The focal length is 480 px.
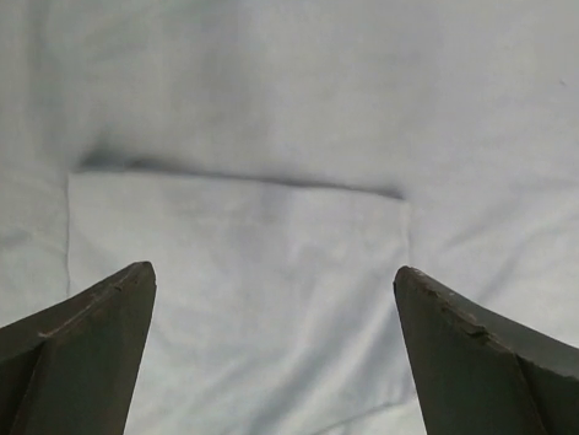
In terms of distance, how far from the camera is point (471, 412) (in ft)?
0.303

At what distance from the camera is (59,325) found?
9.2cm

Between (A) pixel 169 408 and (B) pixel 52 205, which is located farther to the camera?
(A) pixel 169 408

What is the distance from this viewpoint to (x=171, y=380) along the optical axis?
0.897 feet

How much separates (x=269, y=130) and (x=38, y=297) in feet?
0.491

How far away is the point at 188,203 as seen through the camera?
0.841ft

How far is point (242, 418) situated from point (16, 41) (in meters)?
0.234

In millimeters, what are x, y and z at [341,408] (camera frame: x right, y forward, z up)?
(32, 290, -116)

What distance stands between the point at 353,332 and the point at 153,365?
0.391 feet

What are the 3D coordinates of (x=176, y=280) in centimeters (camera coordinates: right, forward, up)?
(-6.3, 26.3, -3.5)

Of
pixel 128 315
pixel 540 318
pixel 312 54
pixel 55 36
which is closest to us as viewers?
pixel 128 315

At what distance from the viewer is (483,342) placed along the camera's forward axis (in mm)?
87

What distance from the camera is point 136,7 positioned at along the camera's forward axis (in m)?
0.232

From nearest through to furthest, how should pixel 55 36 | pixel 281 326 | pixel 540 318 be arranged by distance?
pixel 55 36 → pixel 281 326 → pixel 540 318

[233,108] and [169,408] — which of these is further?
[169,408]

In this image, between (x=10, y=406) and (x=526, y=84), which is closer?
(x=10, y=406)

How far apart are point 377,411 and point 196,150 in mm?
191

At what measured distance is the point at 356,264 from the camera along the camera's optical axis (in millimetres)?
286

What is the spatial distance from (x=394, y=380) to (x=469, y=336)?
22.7 cm

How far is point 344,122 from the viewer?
0.268m

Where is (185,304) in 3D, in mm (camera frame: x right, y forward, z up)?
(-58, 267, -48)

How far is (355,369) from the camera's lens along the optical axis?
29.5cm

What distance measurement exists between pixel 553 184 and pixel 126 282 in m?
0.283
